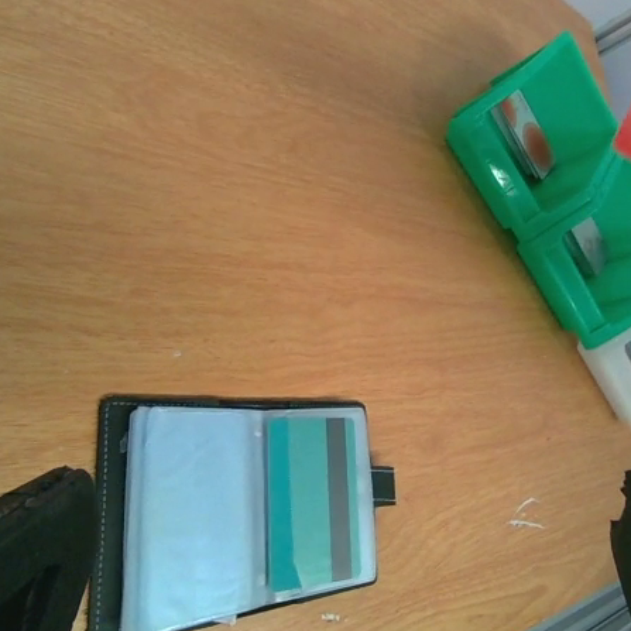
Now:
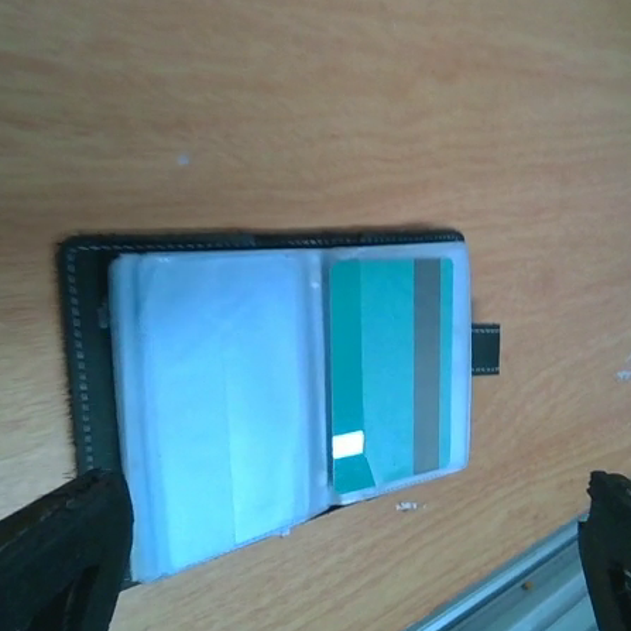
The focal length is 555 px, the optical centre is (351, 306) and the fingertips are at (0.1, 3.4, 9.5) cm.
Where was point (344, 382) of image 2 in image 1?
[277, 504]
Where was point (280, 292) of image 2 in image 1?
[233, 437]
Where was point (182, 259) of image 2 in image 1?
[173, 411]
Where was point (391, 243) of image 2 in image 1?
[310, 407]
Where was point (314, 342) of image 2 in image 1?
[256, 473]
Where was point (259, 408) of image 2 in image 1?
[216, 518]
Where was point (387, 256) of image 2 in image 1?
[306, 415]
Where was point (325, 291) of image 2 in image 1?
[264, 438]
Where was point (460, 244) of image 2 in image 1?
[359, 409]
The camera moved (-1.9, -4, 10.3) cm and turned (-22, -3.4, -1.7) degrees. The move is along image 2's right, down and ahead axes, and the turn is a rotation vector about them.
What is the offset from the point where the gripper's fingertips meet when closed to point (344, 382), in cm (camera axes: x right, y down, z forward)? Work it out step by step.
Same point in image 1: (277, 504)
Lens distortion: small
Corrected for the turn = (277, 504) rotated by (22, 3.4, 1.7) degrees = (312, 281)
Parallax in y = 281 - 382 = -101 px
Pixels from centre = 281 - 306 = -25 px
Depth = (focal length * move down - pixels from centre * move ahead) / parallax = (555 * (-4) - (-25) * 10.3) / (-101) = (-2220 - (-257.5)) / (-101) = -1962.5 / (-101) = 19.4 cm
Right of the camera = (x - centre x) * depth / focal length = (344 - 351) * 19.4 / 555 = -0.2 cm
Down from the camera = (y - centre y) * depth / focal length = (382 - 306) * 19.4 / 555 = 2.7 cm
Offset = (right, down, depth) - fingertips = (-0.2, 2.7, 19.4) - (0.1, 3.4, 9.5) = (-0.3, -0.7, 9.9) cm
Between the fingers? no
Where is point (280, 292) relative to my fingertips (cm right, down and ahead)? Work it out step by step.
Same point in image 1: (233, 437)
Lens distortion: small
Corrected for the turn = (233, 437) rotated by (22, 3.4, 1.7) degrees = (268, 218)
Parallax in y = 218 - 292 = -74 px
Pixels from centre = 218 - 306 = -88 px
Depth = (focal length * move down - pixels from centre * move ahead) / parallax = (555 * (-4) - (-88) * 10.3) / (-74) = (-2220 - (-906.4)) / (-74) = -1313.6 / (-74) = 17.8 cm
Right of the camera = (x - centre x) * depth / focal length = (280 - 351) * 17.8 / 555 = -2.3 cm
Down from the camera = (y - centre y) * depth / focal length = (292 - 306) * 17.8 / 555 = -0.4 cm
Offset = (right, down, depth) - fingertips = (-2.3, -0.4, 17.8) - (0.1, 3.4, 9.5) = (-2.4, -3.8, 8.3) cm
Between the fingers? no
